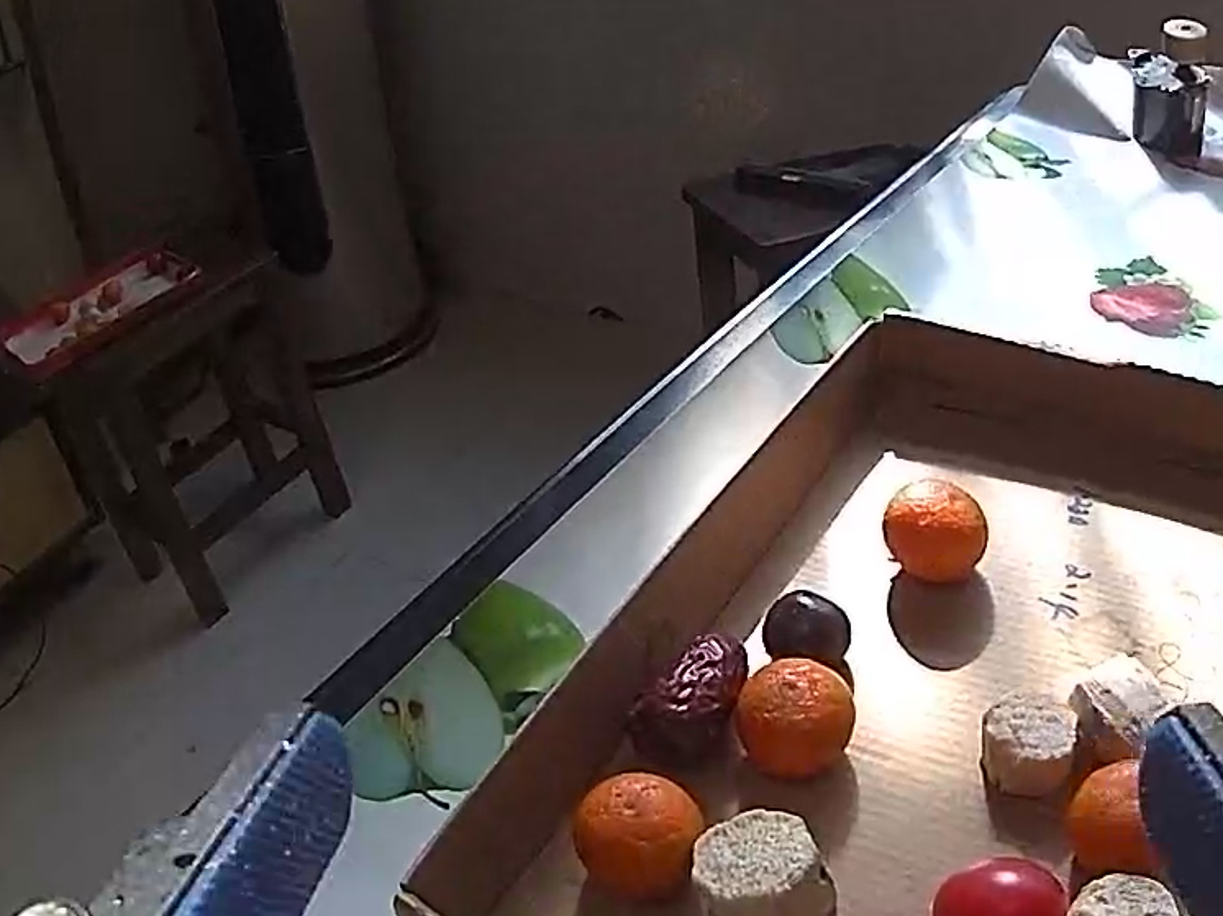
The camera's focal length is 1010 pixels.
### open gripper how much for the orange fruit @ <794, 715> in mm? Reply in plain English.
Somewhere near 33mm.

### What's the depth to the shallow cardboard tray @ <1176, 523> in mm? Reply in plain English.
350mm.

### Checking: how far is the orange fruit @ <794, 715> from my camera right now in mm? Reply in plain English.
Roughly 265mm.

